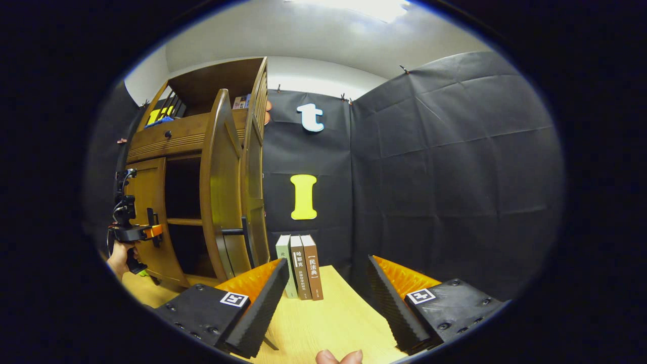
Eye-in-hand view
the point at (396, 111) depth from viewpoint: 832 millimetres
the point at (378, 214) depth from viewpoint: 948 millimetres
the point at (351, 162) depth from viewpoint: 1203 millimetres
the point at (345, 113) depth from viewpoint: 1254 millimetres
